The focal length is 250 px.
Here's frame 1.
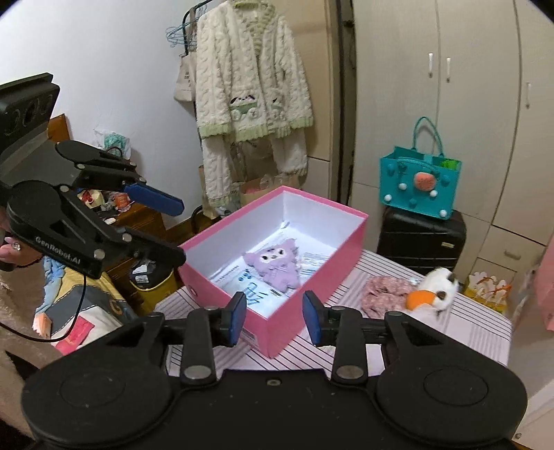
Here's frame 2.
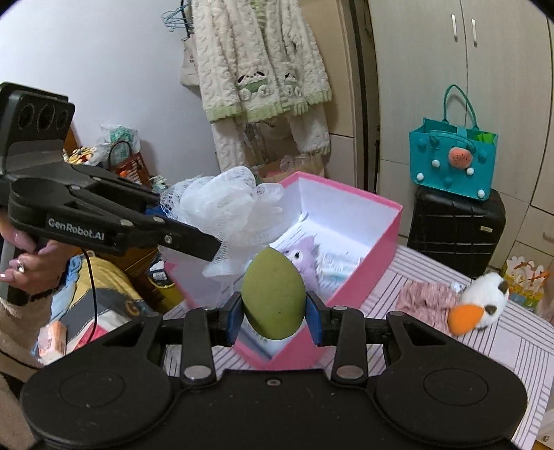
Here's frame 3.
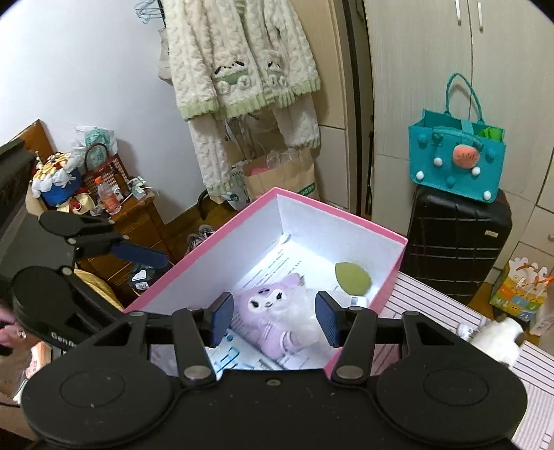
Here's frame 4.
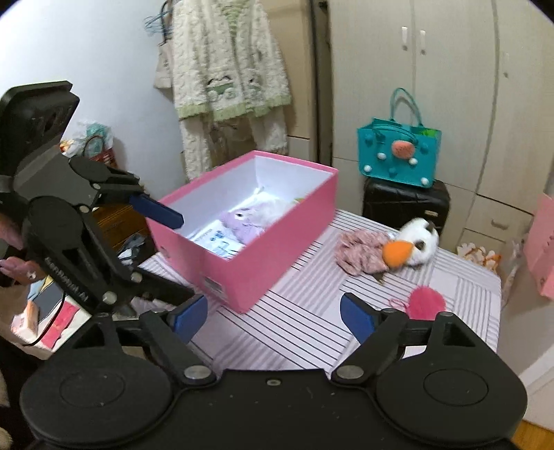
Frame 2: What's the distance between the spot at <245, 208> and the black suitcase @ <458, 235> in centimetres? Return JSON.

{"result_cm": 88.4}

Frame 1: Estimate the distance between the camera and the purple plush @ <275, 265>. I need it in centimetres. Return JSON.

{"result_cm": 46.4}

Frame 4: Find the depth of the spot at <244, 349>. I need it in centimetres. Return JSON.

{"result_cm": 31.1}

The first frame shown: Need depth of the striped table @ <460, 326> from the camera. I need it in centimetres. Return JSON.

{"result_cm": 35.6}

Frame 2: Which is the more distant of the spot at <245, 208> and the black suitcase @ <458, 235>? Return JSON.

{"result": "black suitcase @ <458, 235>"}

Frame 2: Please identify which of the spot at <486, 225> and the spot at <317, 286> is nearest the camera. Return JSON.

{"result": "spot at <317, 286>"}

